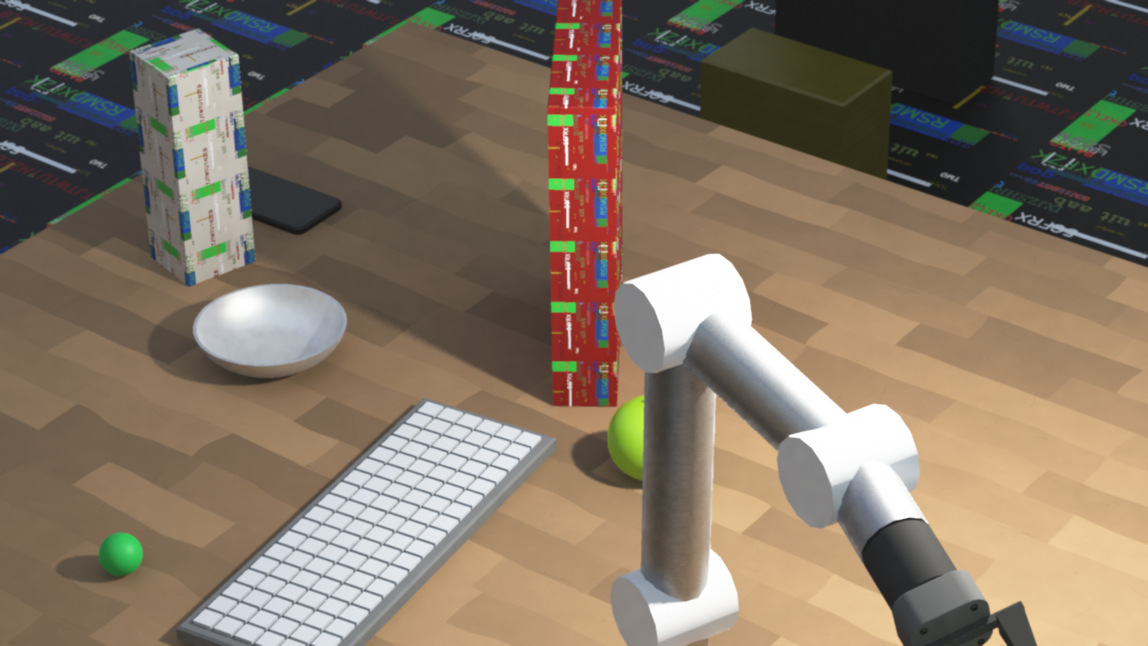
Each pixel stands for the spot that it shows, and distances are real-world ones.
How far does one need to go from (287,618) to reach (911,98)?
2616mm

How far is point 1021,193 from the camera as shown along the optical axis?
435.5 centimetres

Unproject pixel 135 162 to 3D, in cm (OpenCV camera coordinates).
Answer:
(-68.3, -25.0, 447.0)

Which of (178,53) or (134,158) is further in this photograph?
(134,158)

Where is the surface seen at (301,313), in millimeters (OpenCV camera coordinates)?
(-243, -8, 2556)

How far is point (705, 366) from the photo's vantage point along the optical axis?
6.104 feet

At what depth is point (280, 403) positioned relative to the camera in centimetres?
246.1

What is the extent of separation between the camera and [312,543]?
226.2cm

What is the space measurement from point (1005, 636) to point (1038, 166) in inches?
108.57

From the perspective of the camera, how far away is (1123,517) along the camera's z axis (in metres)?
2.307

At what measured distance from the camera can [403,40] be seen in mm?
3044

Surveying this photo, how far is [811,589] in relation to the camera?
223.3cm

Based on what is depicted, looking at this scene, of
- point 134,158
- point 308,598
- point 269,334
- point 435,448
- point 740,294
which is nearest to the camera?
point 740,294

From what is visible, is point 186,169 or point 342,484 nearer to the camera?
point 342,484

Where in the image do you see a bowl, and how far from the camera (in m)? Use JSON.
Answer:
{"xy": [270, 329], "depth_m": 2.553}

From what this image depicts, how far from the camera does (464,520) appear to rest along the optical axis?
7.517 ft

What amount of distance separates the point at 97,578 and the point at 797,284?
0.721 metres

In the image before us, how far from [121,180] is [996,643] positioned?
98.85 inches
